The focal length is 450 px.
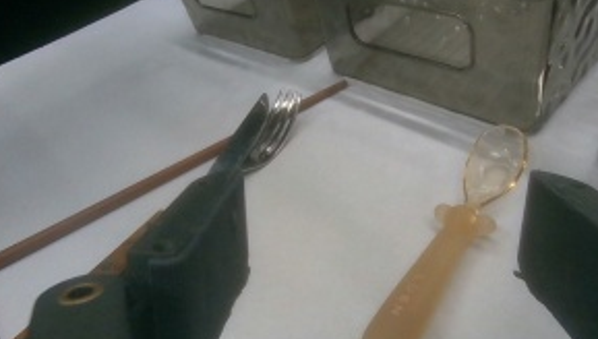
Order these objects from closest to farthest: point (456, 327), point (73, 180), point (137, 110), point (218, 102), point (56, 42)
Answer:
point (456, 327)
point (73, 180)
point (218, 102)
point (137, 110)
point (56, 42)

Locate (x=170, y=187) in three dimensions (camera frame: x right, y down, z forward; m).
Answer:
(-0.075, 0.010, 0.273)

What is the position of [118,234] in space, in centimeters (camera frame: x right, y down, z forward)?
(-9.7, 3.6, 25.5)

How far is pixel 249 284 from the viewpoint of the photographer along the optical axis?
8.12 inches

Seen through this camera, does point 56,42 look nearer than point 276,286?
No

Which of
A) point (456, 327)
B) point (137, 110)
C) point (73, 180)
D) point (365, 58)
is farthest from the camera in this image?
point (137, 110)

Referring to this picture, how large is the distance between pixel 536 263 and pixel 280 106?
0.222 m

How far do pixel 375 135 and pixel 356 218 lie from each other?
61 millimetres

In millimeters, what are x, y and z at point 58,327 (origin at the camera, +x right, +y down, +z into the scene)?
(-31, 20, 60)

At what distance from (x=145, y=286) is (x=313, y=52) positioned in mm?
296

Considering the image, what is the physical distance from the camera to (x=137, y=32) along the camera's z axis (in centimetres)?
46.9

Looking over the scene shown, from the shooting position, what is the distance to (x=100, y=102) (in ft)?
1.229

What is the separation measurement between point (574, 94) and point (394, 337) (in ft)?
0.578

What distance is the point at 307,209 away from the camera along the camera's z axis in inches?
9.04

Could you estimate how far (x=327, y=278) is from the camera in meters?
0.197

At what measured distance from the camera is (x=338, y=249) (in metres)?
0.207

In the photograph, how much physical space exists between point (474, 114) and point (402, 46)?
56 mm

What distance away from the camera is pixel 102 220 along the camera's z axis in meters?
0.267

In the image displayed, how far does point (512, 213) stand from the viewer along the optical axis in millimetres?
193

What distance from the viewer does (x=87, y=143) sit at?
13.12 inches

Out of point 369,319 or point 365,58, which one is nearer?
point 369,319

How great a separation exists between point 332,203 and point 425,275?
0.070 m

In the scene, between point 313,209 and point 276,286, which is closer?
point 276,286
